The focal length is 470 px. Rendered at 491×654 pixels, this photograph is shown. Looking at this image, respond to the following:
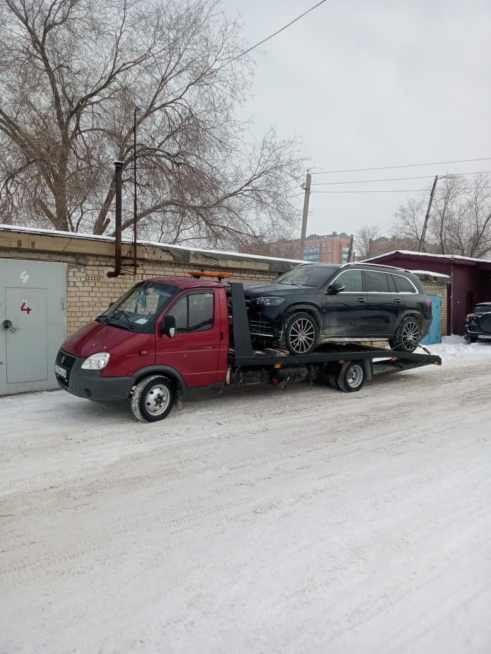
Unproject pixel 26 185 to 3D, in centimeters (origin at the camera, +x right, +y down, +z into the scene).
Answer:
(-691, -447, 1473)

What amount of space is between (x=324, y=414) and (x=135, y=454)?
313 centimetres

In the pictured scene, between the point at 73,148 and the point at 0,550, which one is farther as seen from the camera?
the point at 73,148

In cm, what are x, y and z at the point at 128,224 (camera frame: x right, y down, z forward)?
(-431, -375, 1716)

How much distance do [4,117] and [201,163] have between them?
254 inches

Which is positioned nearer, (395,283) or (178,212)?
(395,283)

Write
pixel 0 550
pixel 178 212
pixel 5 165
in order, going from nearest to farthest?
pixel 0 550 < pixel 5 165 < pixel 178 212

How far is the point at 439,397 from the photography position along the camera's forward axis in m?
8.48

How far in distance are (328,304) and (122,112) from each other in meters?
11.8

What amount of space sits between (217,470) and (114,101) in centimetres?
1494

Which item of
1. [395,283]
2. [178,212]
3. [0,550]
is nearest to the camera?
[0,550]

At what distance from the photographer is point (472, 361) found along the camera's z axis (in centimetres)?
1285

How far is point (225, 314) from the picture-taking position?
291 inches

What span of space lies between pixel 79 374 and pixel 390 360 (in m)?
6.26

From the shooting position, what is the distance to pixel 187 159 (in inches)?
672

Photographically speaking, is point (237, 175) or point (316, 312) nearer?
point (316, 312)

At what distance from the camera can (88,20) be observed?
15453mm

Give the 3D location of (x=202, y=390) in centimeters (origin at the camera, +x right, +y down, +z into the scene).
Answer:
(-68, 100, 732)

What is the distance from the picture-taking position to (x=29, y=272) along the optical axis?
872 centimetres

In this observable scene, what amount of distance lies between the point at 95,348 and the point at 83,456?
167 centimetres

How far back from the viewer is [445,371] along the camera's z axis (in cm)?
1118

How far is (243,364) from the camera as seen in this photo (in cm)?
741

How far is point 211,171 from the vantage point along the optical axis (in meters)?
17.3
